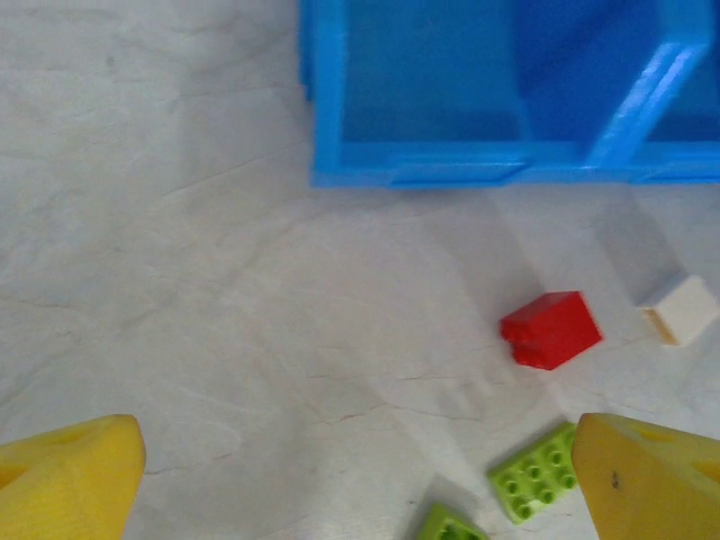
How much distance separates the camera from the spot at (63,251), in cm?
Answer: 24.1 centimetres
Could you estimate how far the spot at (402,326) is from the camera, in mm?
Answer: 265 millimetres
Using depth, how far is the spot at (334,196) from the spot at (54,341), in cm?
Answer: 17.4 centimetres
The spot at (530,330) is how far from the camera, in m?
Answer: 0.244 metres
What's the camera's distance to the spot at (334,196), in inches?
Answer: 10.5 inches
